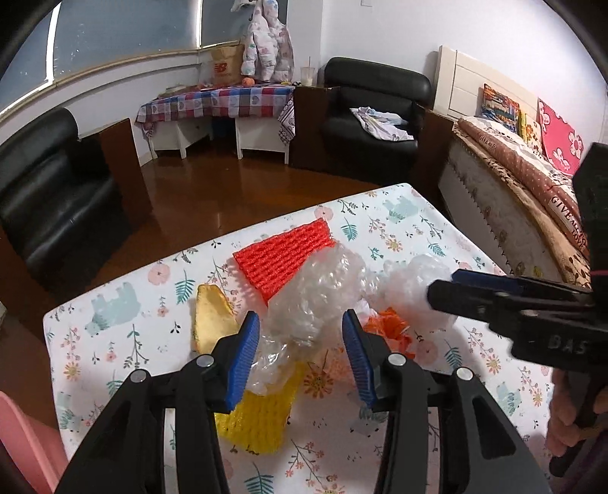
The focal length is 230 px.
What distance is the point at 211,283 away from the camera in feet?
0.655

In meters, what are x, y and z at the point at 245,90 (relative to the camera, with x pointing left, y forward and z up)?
(0.353, 1.146, 1.038)

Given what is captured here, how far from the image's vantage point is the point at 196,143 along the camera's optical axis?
71.84 inches

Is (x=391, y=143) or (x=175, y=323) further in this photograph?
(x=391, y=143)

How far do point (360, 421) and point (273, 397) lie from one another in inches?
2.51

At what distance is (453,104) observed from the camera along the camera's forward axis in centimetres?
120.9

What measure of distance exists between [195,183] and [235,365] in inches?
58.93

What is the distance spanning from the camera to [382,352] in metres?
0.084

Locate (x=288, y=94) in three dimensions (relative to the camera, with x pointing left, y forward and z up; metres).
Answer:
(0.085, 1.126, 0.960)

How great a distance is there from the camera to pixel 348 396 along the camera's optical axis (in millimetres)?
143

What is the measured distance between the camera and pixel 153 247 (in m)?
0.915

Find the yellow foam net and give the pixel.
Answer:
[258,414]

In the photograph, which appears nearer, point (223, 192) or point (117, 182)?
point (117, 182)

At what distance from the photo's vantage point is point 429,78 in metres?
1.231

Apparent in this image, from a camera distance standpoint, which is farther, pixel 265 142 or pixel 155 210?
pixel 265 142

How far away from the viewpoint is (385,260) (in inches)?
9.30

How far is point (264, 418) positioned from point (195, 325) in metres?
0.087

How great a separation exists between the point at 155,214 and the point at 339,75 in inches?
61.93
